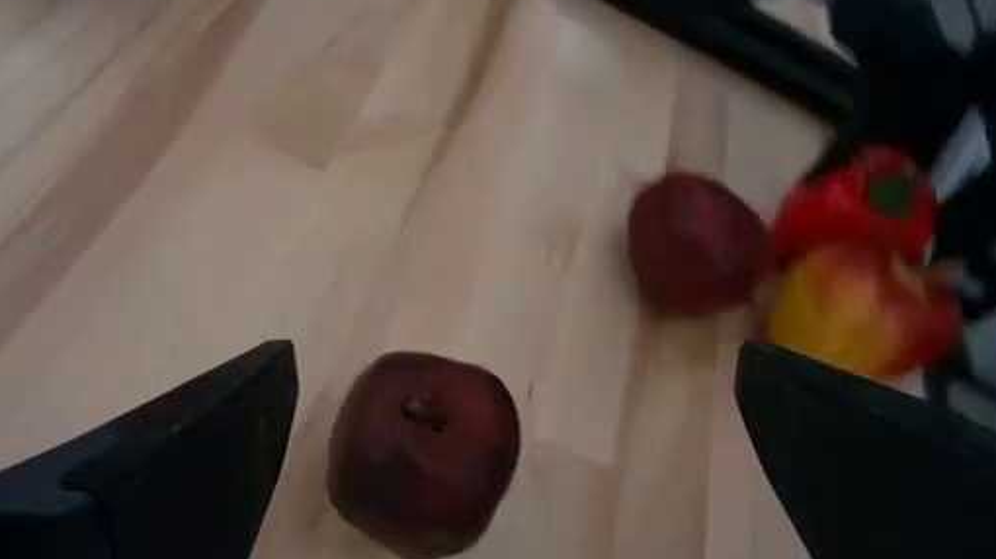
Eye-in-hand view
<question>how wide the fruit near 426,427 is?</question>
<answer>roughly 59 mm</answer>
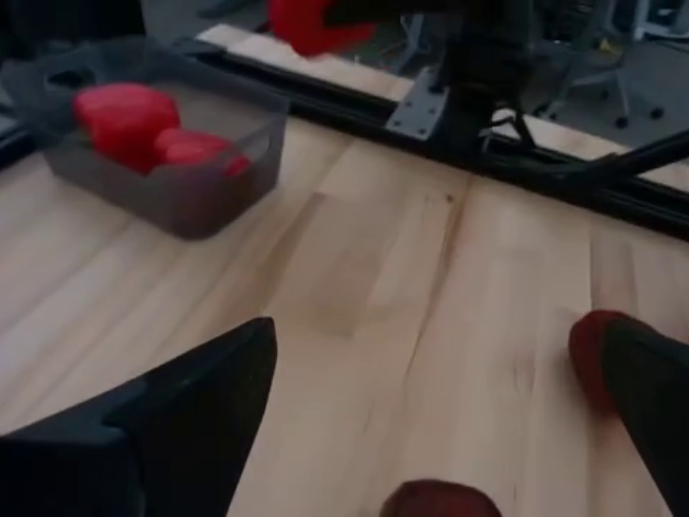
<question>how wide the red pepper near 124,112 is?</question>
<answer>roughly 73 mm</answer>
